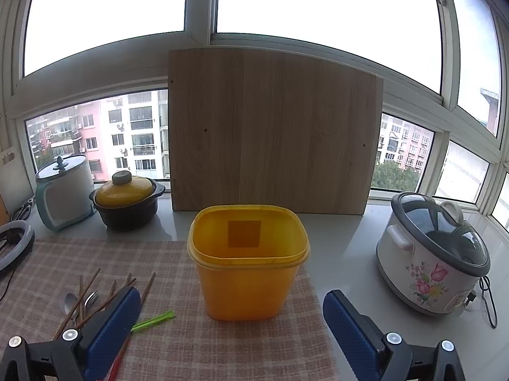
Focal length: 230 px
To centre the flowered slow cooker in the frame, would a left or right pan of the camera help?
right

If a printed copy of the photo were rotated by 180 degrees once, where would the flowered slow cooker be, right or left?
left

